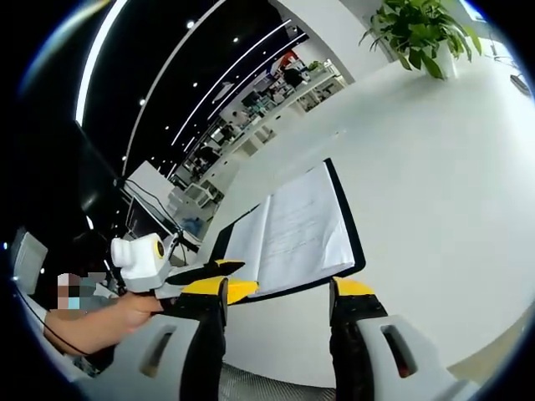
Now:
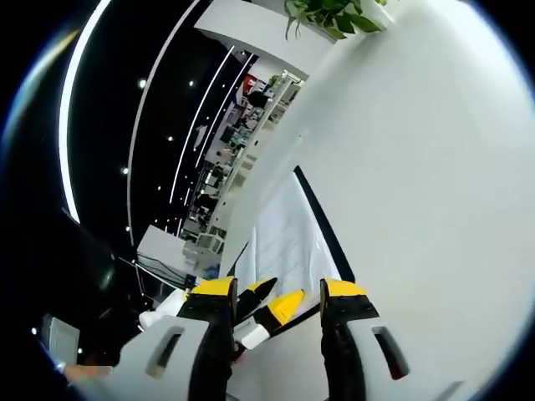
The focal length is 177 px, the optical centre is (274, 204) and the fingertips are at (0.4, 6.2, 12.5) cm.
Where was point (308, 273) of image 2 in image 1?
[324, 248]
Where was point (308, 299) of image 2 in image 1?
[320, 269]
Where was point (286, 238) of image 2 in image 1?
[305, 215]
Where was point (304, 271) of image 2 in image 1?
[320, 245]
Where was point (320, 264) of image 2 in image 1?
[338, 244]
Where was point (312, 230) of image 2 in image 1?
[335, 216]
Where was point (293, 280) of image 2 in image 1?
[307, 251]
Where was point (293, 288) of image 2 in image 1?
[306, 258]
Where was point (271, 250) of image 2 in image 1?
[286, 221]
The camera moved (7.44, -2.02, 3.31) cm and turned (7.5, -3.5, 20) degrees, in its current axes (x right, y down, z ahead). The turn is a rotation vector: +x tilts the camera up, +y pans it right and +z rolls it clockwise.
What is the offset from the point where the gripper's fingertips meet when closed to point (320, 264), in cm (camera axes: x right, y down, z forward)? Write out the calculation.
In image 1: (338, 244)
Lens distortion: too large to triangulate
Depth by eye ≈ 19.4 cm
Right of the camera ≈ 5.4 cm
Down from the camera ≈ 7.1 cm
Offset = (right, down, depth) − fingertips = (5.4, 7.1, 19.4) − (0.4, 6.2, 12.5) = (5.0, 0.9, 6.9) cm
Between the fingers? no
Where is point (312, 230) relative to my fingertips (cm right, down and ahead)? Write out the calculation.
In image 1: (335, 216)
Lens distortion: too large to triangulate
Depth by eye ≈ 24.2 cm
Right of the camera ≈ 5.3 cm
Down from the camera ≈ 3.8 cm
Offset = (right, down, depth) − fingertips = (5.3, 3.8, 24.2) − (0.4, 6.2, 12.5) = (4.9, -2.4, 11.7) cm
Between the fingers? no
